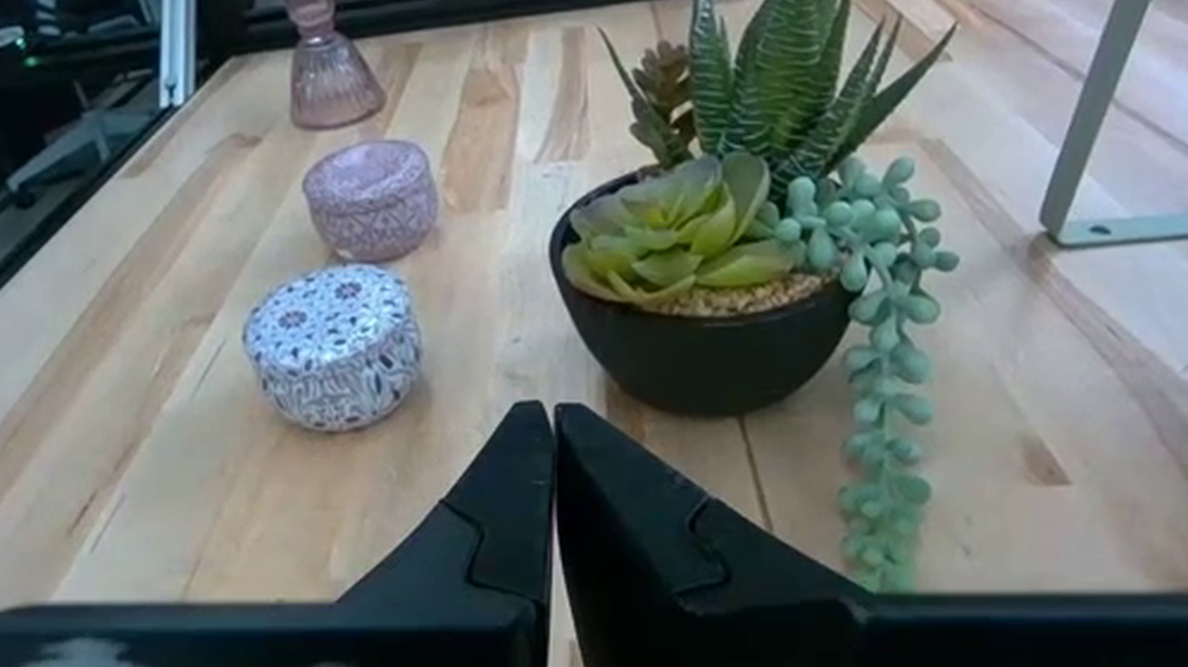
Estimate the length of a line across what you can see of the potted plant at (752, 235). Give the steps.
True size ≈ 11.8 cm
Opposite edges: (568, 213), (958, 260)
Size in pixels = √((958 - 568)² + (260 - 213)²) = 393 px
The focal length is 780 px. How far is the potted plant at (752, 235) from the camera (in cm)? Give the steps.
Depth = focal length · true size / size in pixels = 780 · 11.8 / 393 = 23.4 cm
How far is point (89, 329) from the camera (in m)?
0.368
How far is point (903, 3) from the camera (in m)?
0.546
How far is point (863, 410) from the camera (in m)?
0.230
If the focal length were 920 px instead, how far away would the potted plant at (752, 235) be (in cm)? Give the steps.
Depth = focal length · true size / size in pixels = 920 · 11.8 / 393 = 27.6 cm
